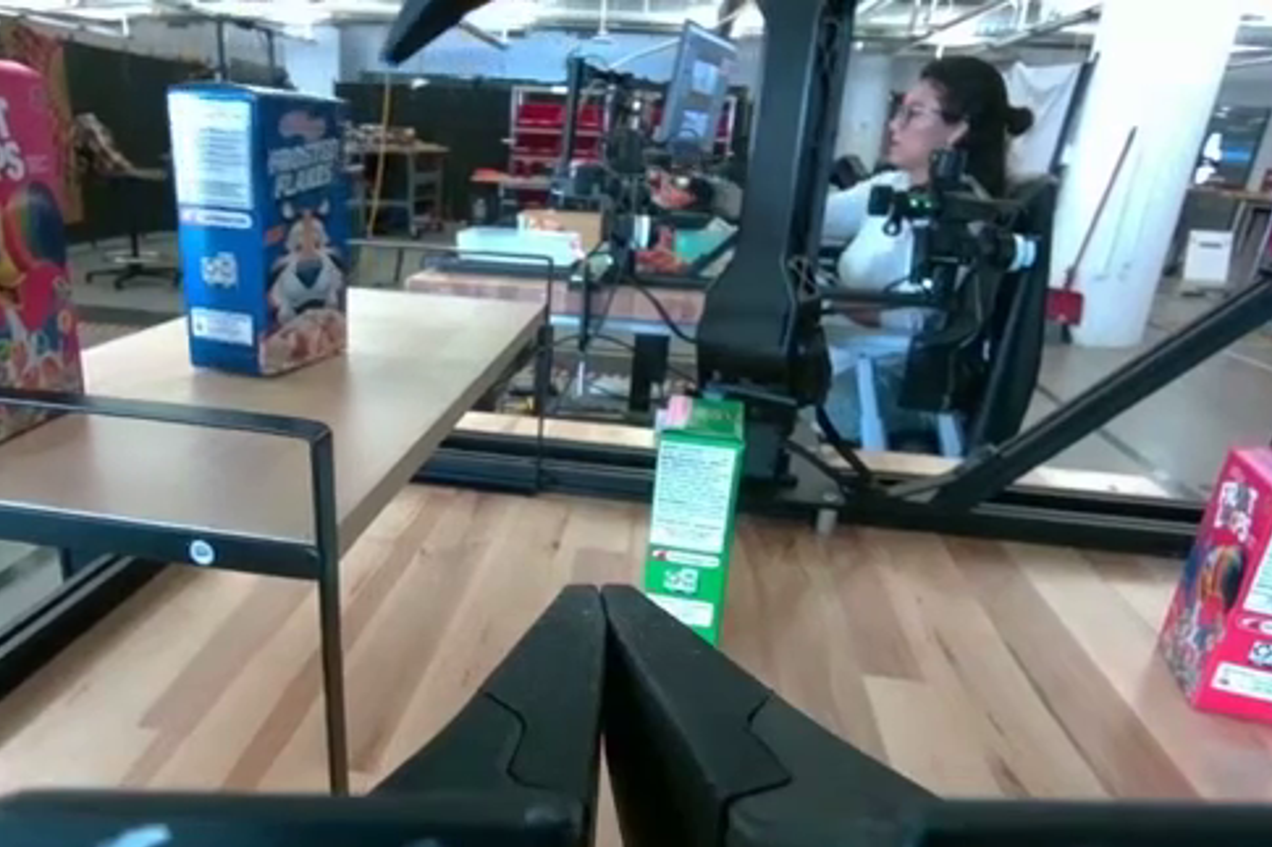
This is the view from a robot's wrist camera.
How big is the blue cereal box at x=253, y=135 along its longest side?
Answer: around 12cm
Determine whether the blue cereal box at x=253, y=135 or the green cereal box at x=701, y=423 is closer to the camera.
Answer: the blue cereal box
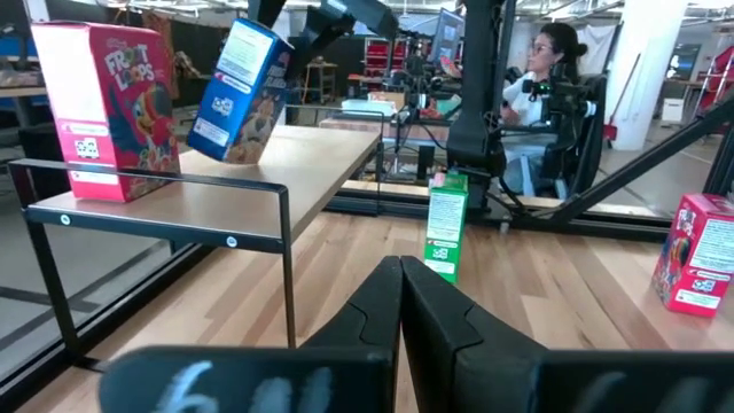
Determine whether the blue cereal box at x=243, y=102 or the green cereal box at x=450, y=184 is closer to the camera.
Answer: the blue cereal box
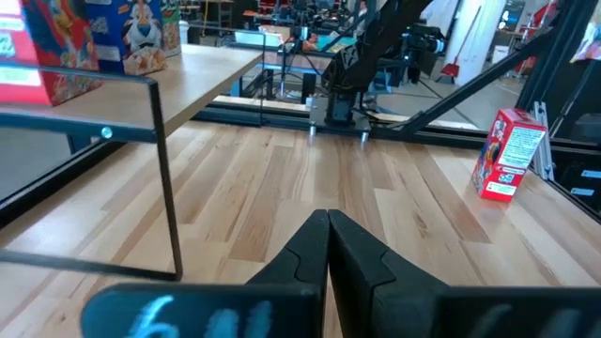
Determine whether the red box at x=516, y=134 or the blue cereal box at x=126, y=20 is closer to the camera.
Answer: the blue cereal box
